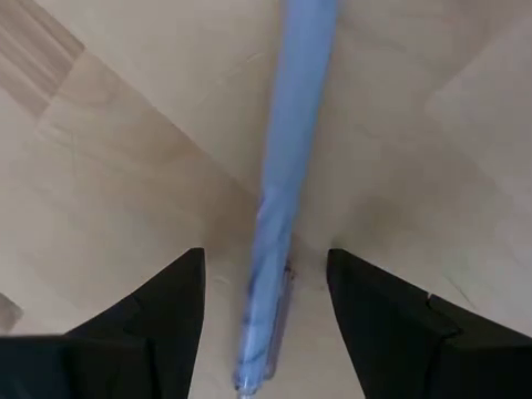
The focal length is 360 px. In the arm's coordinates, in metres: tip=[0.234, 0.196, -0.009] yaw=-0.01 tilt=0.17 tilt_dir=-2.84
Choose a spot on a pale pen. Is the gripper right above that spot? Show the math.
Pale pen: at (279, 190)
Where the gripper would land: (265, 261)
Gap right in the image ≈ 0.003 m
Gap up in the image ≈ 0.024 m
Image right, in the arm's axes = (cos(yaw), sin(yaw)) = (cos(-0.01), sin(-0.01)) = (1.000, -0.010)
Image up, in the arm's axes = (-sin(yaw), cos(yaw)) = (0.010, 1.000)
Move = gap right × image right + gap up × image up = 0.003 × (1.000, -0.010) + 0.024 × (0.010, 1.000) = (0.003, 0.024) m
Target = tip + move = (0.234, 0.196) + (0.003, 0.024) = (0.237, 0.220) m
Length of the move = √(0.003² + 0.024²) = 0.024 m
Lined up (within 0.02 m)? 0.024 ≥ 0.02, so no
